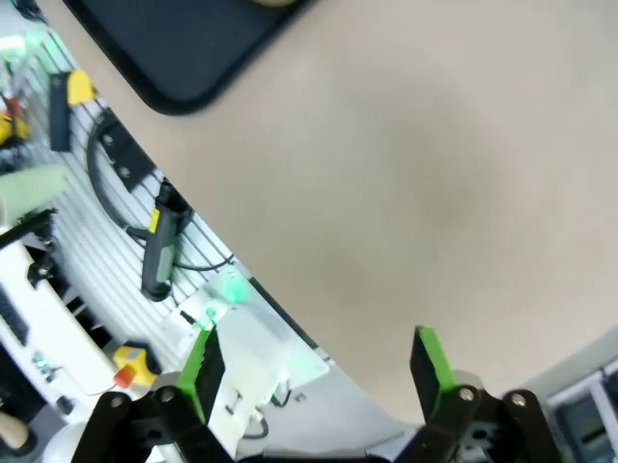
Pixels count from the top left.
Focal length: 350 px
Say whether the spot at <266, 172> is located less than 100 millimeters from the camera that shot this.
No.

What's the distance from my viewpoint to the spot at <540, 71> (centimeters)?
About 20.7 centimeters.

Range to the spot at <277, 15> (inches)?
About 9.3 inches.

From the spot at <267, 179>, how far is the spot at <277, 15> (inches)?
About 5.6 inches.

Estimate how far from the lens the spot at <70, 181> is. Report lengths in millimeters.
About 553 millimeters.

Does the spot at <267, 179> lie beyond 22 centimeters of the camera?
Yes.

